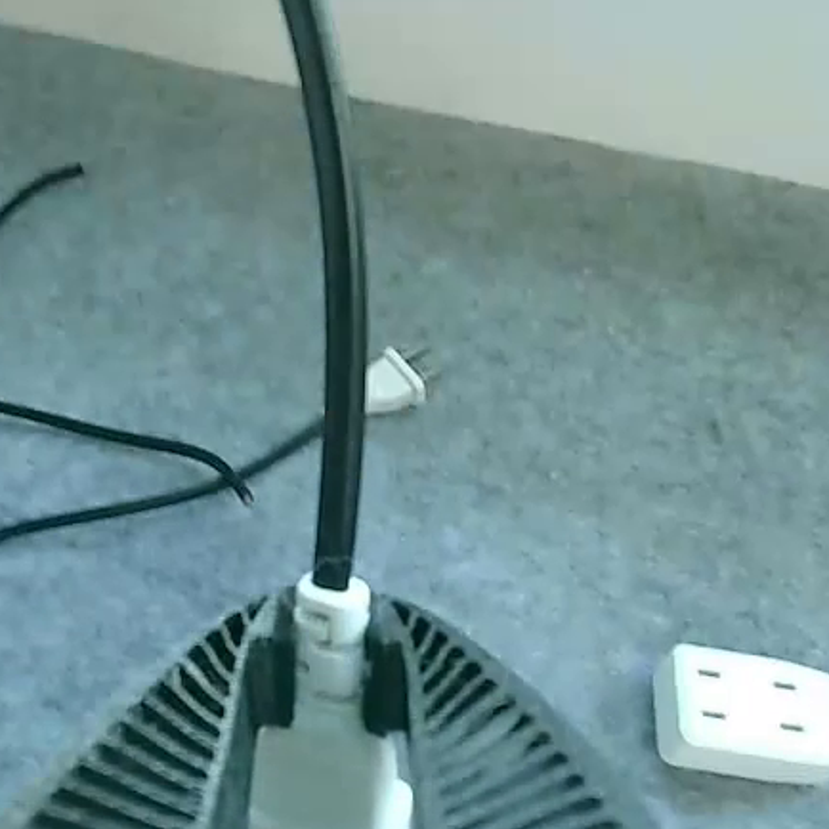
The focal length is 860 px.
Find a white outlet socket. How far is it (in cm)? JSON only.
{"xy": [753, 713], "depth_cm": 23.5}
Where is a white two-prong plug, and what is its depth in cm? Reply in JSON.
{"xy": [327, 757], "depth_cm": 12.7}
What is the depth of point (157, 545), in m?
0.30
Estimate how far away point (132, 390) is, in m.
0.34
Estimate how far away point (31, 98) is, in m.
0.47
